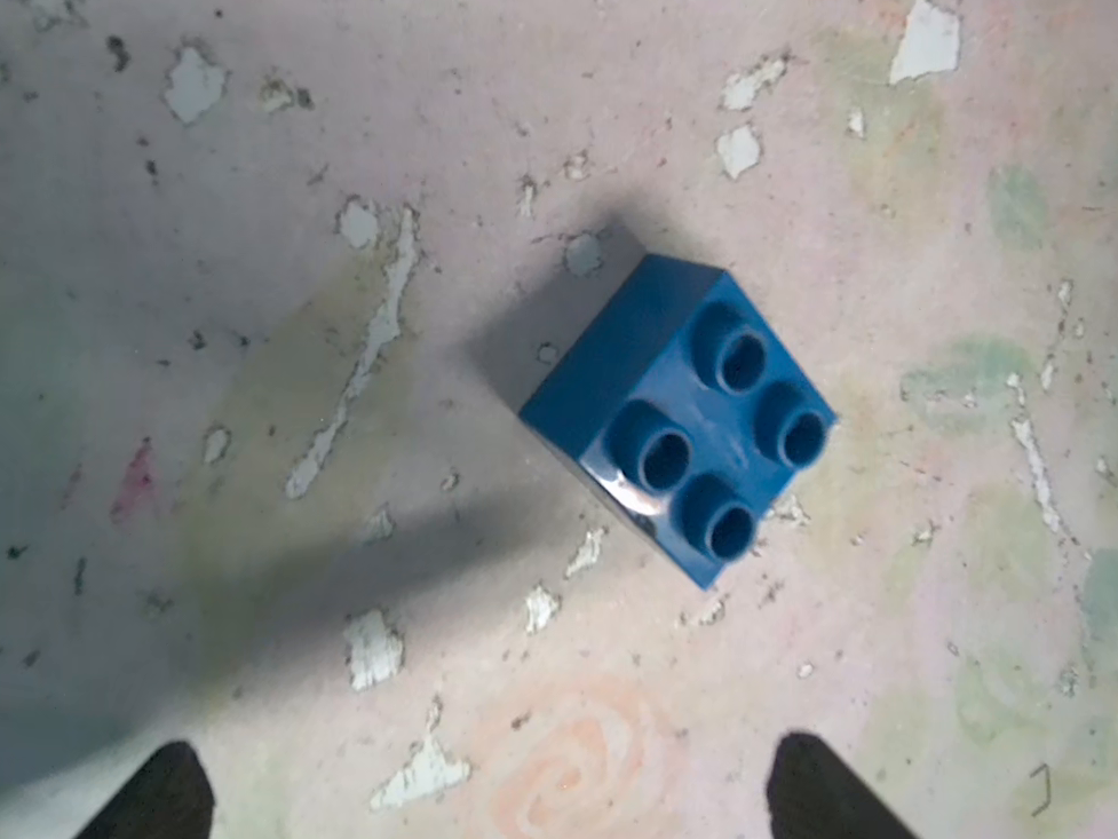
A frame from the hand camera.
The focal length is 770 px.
[request] Is the blue brick at 683,408 small enough across to fit a 5 centimetres opening?
[reply] yes
[request] depth of the blue brick at 683,408
Give it in centimetres. Number only.
[reply] 10.2
